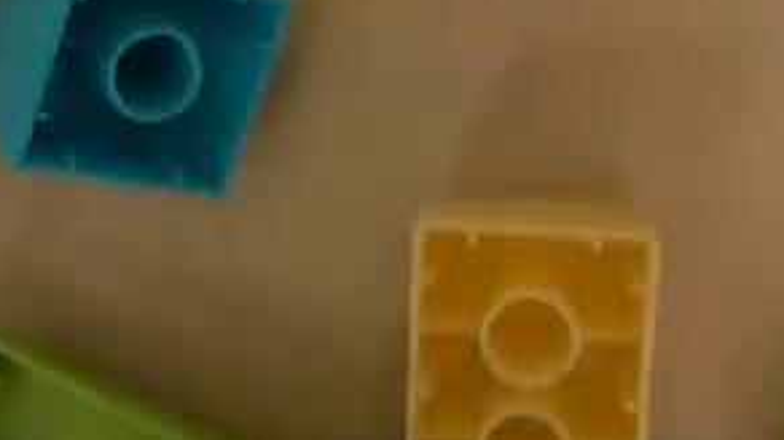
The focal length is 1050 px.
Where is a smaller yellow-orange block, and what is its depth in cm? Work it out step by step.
Location: (535, 296)
Opposite edges: (410, 378), (645, 395)
Apparent size = sqrt((645 - 410)^2 + (395 - 378)^2) = 236 px
True size ≈ 3.2 cm
Distance = focal length * true size / apparent size = 1050 * 3.2 / 236 = 14.2 cm
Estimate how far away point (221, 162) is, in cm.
15.3
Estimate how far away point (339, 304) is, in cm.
16.7
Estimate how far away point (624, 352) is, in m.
0.143
